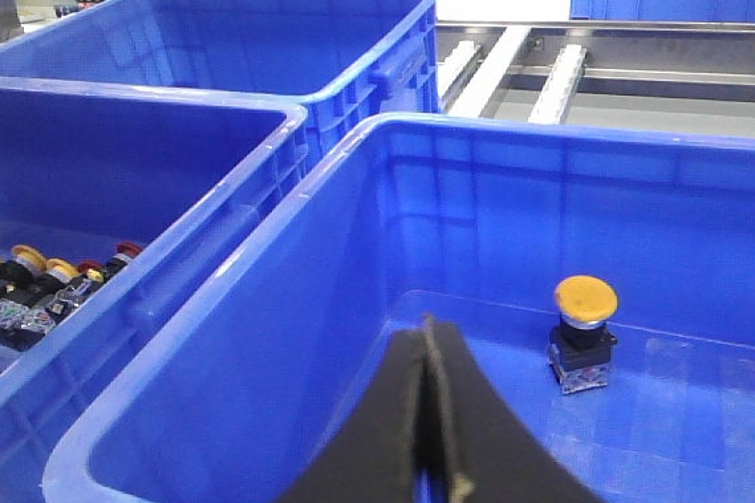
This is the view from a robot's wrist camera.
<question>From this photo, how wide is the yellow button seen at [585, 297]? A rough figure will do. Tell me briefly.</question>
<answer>Around 37 millimeters, I'd say.</answer>
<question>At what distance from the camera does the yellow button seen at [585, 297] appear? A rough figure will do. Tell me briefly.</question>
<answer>401 millimeters.</answer>
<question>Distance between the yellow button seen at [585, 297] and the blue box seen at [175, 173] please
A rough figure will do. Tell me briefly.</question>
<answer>Best guess: 347 millimeters.</answer>
